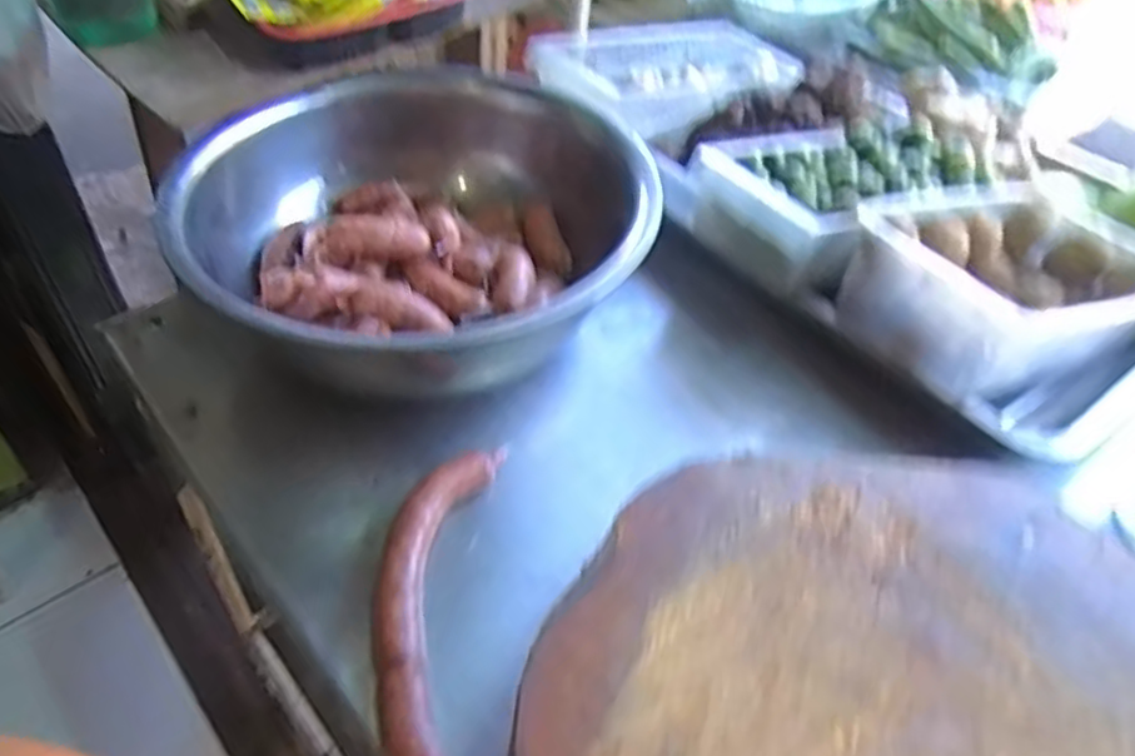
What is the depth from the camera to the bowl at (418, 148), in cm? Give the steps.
Opposite edges: (153, 220), (661, 220)
Actual size across the view ≈ 41.1 cm
Apparent size = 661 - 153 = 508 px
Focal length ≈ 820 px
Distance = focal length · actual size / apparent size = 820 · 41.1 / 508 = 66.3 cm
